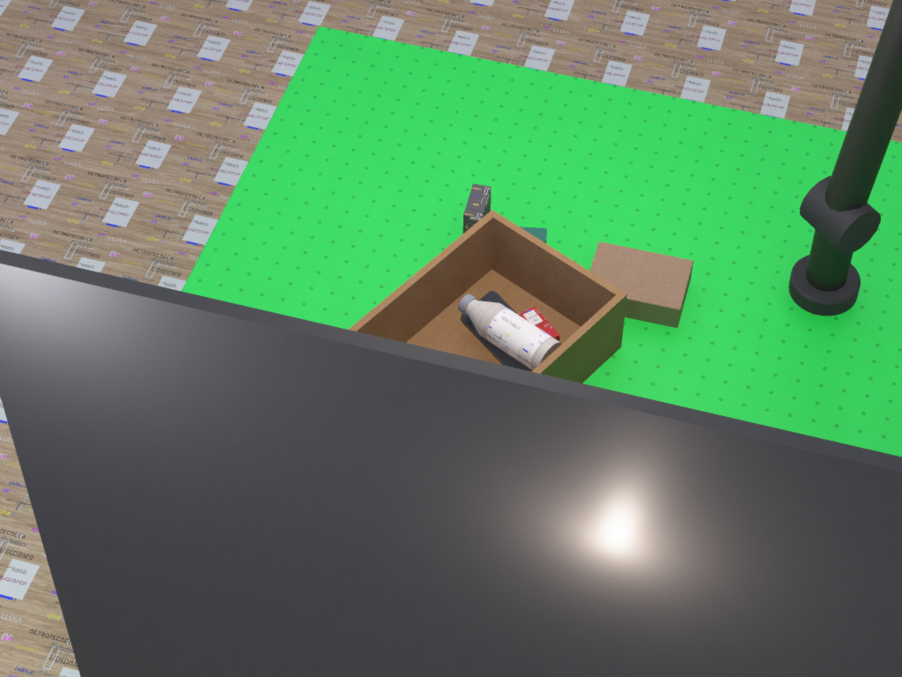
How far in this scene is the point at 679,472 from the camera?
213.2 cm

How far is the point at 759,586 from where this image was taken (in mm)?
2249

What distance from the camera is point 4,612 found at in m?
3.362

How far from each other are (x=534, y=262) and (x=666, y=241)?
258 mm

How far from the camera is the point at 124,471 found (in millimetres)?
2467

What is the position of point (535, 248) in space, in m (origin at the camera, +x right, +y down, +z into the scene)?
(0.126, -0.136, 2.882)

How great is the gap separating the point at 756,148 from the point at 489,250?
52.9cm

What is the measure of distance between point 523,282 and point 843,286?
48.9 cm

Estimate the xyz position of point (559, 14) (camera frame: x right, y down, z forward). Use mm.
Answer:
(249, -742, 4396)

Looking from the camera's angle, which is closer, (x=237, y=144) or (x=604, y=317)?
(x=604, y=317)

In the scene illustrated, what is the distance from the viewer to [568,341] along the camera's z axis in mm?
2752

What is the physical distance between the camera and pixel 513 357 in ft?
9.315

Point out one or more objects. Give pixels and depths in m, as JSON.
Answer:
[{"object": "box", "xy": [646, 281], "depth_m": 2.929}]

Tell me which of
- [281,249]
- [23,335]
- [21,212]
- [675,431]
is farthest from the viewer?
[21,212]

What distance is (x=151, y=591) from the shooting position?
2685 mm

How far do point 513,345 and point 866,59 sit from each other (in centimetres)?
183.7

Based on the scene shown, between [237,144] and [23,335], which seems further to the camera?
[237,144]

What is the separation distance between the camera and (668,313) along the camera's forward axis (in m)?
2.906
